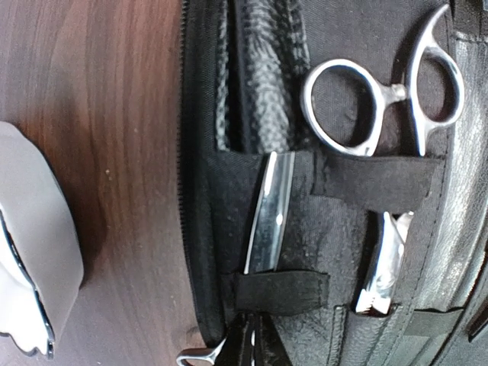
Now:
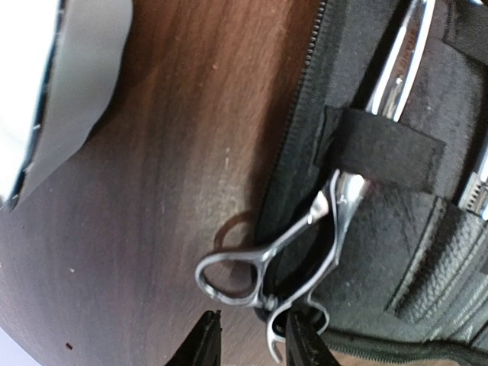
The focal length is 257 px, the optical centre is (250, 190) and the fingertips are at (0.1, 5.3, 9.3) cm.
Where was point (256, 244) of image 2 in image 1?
[207, 346]
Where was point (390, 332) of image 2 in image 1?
out of view
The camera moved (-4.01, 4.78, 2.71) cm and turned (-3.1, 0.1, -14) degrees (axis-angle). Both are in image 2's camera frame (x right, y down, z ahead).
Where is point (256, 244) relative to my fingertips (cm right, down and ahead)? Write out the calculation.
Match in image 1: (207, 346)
Lens distortion: too large to triangulate
Depth ≈ 9.2 cm
Right of the camera = (x - centre x) · depth / focal length = (256 - 250) · 9.2 / 257 = 0.2 cm
Down from the camera = (y - centre y) · depth / focal length = (244 - 190) · 9.2 / 257 = 1.9 cm
Offset = (right, down, depth) - fingertips = (0.2, 1.9, 9.2) - (0.1, 5.3, 9.3) = (0.1, -3.4, -0.1) cm
If I closed now, would that point be between the fingertips? no
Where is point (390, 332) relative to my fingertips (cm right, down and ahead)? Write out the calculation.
Match in image 1: out of view, so can't triangulate
Depth ≈ 9.4 cm
Right of the camera ≈ 6.5 cm
Down from the camera ≈ 6.6 cm
Offset = (right, down, depth) - fingertips = (6.5, 6.6, 9.4) - (0.1, 5.3, 9.3) = (6.4, 1.3, 0.1) cm
If I closed now, would that point be between the fingertips? no
